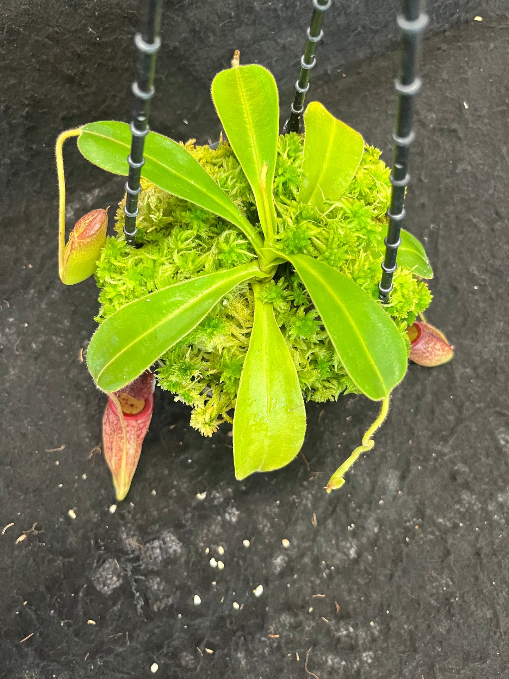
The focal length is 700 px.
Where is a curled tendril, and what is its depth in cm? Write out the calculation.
Location: (359, 449)
Edge pixels: (328, 492), (389, 394)
Apparent size = sqrt((389 - 328)**2 + (492 - 394)**2) = 115 px
Actual size ~ 4.1 cm
Distance from the camera = focal length * actual size / apparent size = 700 * 4.1 / 115 = 25.0 cm
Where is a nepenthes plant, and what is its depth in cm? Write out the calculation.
Location: (252, 271)
Edge pixels: (214, 78), (330, 489)
Apparent size = sqrt((330 - 214)**2 + (489 - 78)**2) = 427 px
Actual size ~ 17.0 cm
Distance from the camera = focal length * actual size / apparent size = 700 * 17.0 / 427 = 27.9 cm
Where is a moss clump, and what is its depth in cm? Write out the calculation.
Location: (226, 248)
Edge pixels: (98, 321), (383, 229)
Apparent size = sqrt((383 - 98)**2 + (321 - 229)**2) = 299 px
Actual size ~ 12.3 cm
Distance from the camera = focal length * actual size / apparent size = 700 * 12.3 / 299 = 28.8 cm
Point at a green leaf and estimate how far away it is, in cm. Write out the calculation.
Location: (267, 400)
Edge pixels: (255, 284), (265, 470)
Apparent size = sqrt((265 - 255)**2 + (470 - 284)**2) = 186 px
Actual size ~ 7.2 cm
Distance from the camera = focal length * actual size / apparent size = 700 * 7.2 / 186 = 27.1 cm
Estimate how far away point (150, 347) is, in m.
0.260
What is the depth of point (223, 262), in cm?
28.1
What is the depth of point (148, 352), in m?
0.260
